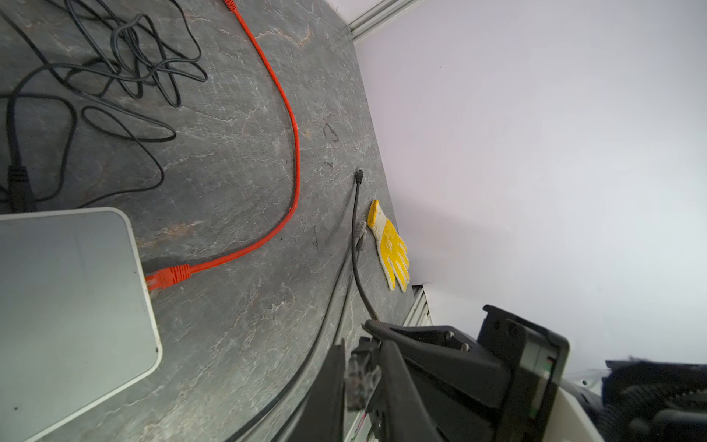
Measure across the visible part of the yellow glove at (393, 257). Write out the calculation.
Real size ≈ 22.7 cm
Opposite edges: (374, 200), (405, 290)
Size in the image = √((405 - 374)² + (290 - 200)²) = 95 px
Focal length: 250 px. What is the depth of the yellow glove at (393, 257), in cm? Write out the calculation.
Depth = focal length × real size / size in the image = 250 × 22.7 / 95 = 59.7 cm
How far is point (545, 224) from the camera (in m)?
0.605
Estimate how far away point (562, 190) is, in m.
0.580
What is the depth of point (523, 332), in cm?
14.0
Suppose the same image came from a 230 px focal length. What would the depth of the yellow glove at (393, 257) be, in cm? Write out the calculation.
Depth = focal length × real size / size in the image = 230 × 22.7 / 95 = 55.0 cm
